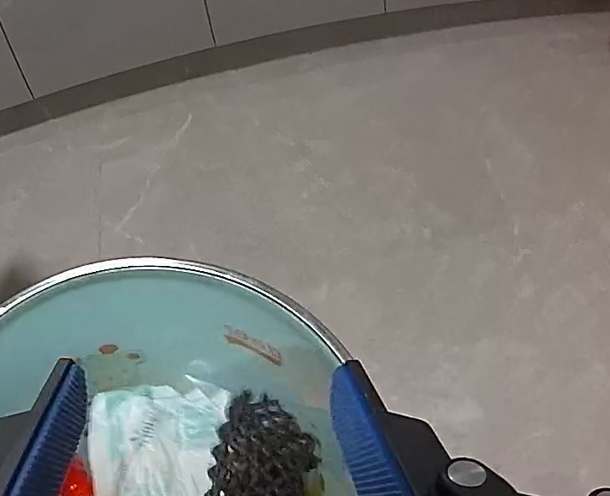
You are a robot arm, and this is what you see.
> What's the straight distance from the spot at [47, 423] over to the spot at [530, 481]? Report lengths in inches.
23.4 in.
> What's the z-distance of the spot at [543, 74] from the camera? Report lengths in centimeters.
106.8 cm.
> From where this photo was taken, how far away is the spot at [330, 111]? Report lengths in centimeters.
100.9 cm.
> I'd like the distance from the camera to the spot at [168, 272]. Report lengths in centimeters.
25.6 cm.
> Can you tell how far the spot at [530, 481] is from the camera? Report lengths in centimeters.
53.3 cm.
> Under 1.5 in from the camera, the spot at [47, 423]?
No.
